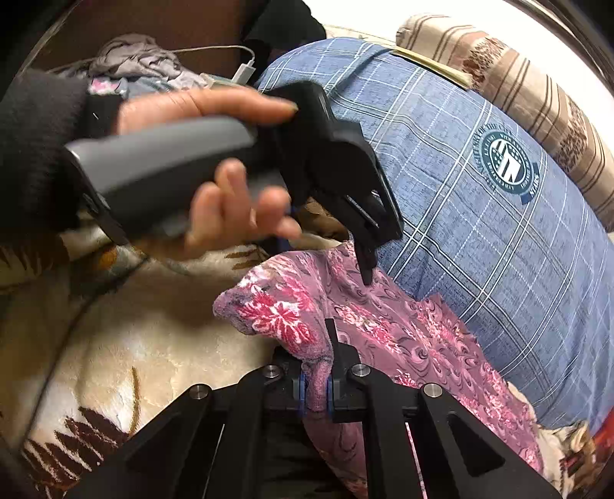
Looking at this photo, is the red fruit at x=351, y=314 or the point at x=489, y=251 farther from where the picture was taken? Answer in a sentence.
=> The camera can't see the red fruit from here.
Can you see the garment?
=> Yes.
